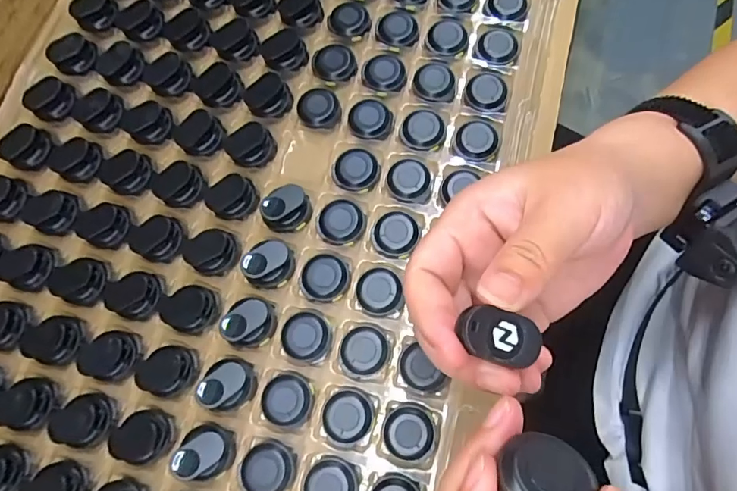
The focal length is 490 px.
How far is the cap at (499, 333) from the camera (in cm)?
16.2
